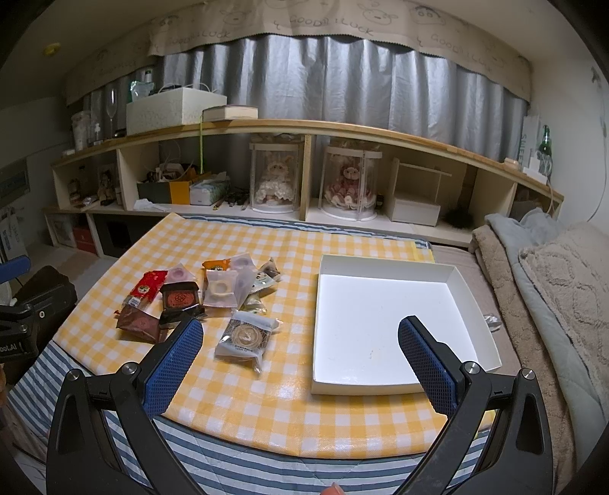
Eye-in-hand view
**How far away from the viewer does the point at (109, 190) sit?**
Looks like 80.6 cm.

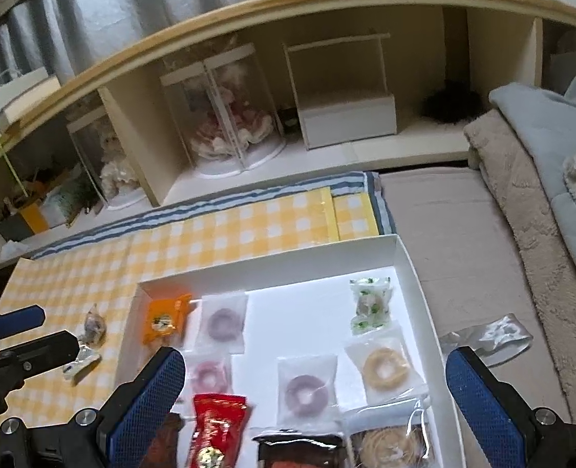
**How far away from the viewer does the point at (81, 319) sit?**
Looks like 39.3 cm.

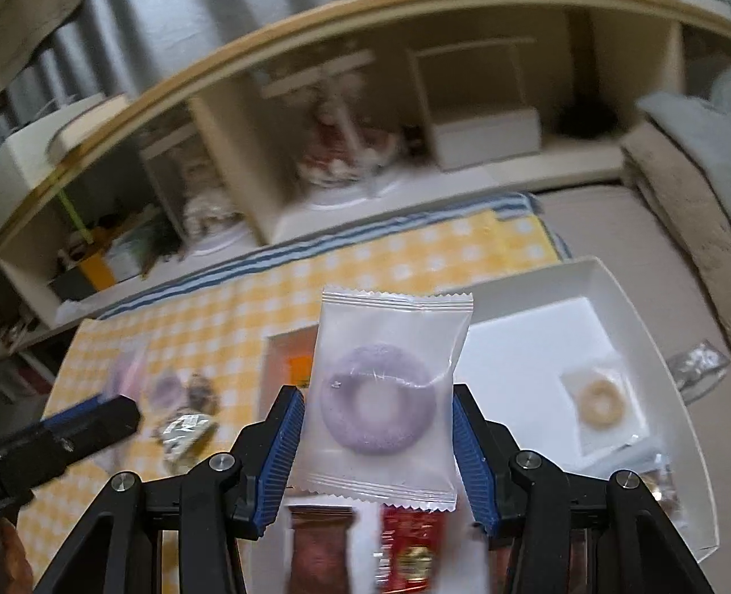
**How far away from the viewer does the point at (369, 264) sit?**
Looks like 39.0 cm.

